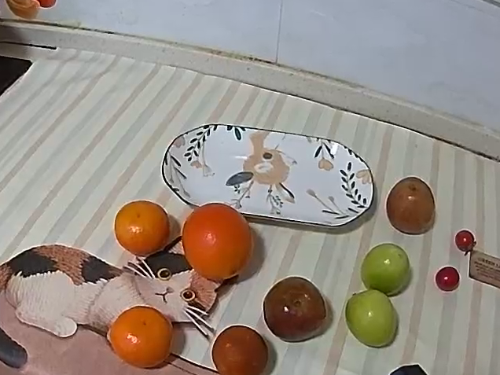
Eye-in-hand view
Prompt: Viewed from the camera, which direction does the dark orange fruit at 240,353 move if it trades places with the small card at 493,270: right or left?
Response: right

Prompt: If the small card at 493,270 had been mistakenly moved to exactly where the dark orange fruit at 240,353 is, which way would it need to go back in the image, left or right?
Response: right

Prompt: If this photo were turned upside down, which would then appear lower in it: the dark orange fruit at 240,353 or the small card at 493,270?
Response: the small card

Prompt: Could the robot's hand more easily wrap fully around the empty oval floral plate at 269,176 than around the dark orange fruit at 240,353?
Response: no

